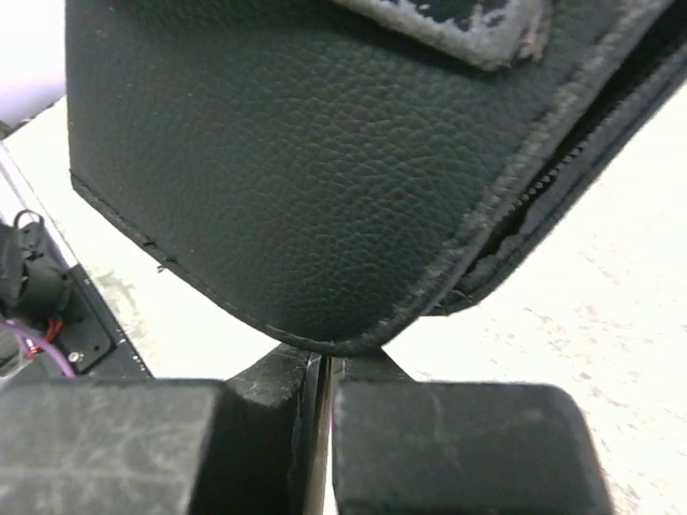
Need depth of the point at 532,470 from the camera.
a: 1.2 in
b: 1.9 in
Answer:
a
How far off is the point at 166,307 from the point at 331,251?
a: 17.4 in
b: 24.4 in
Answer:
a
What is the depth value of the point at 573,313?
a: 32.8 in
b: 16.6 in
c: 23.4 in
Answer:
b
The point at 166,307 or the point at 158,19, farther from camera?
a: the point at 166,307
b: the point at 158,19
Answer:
a
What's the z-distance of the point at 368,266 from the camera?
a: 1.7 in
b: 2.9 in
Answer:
b
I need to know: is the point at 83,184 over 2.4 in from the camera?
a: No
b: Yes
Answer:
b
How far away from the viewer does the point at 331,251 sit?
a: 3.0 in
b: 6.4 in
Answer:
a
